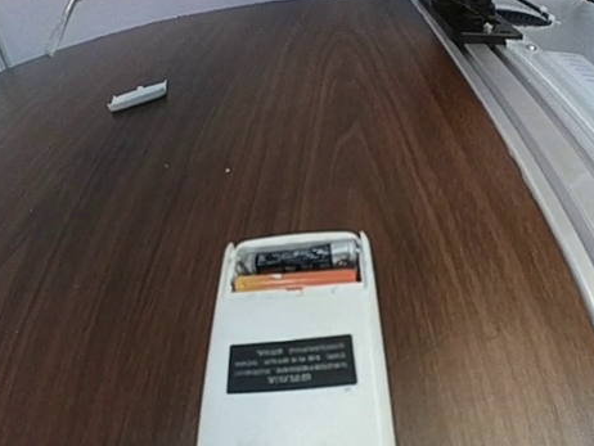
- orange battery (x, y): (293, 279)
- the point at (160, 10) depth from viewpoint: 61.2 cm
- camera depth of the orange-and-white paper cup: Not in view
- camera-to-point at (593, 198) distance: 17.6 cm
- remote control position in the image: (297, 431)
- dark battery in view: Yes
